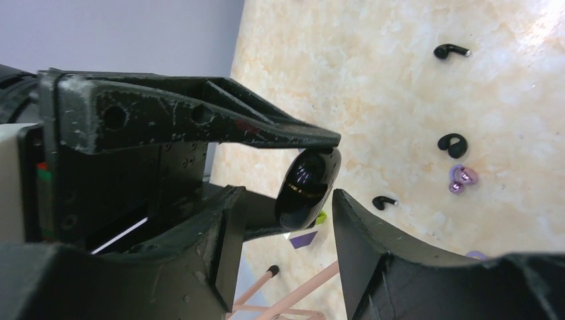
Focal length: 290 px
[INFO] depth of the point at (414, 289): 2.0 in
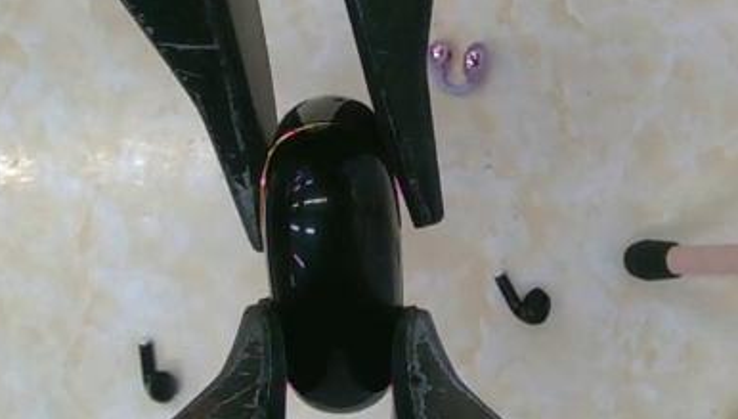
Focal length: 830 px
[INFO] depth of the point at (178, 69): 4.9 in
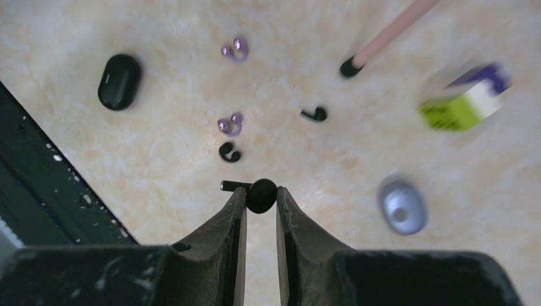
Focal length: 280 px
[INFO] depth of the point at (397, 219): 12.3 in
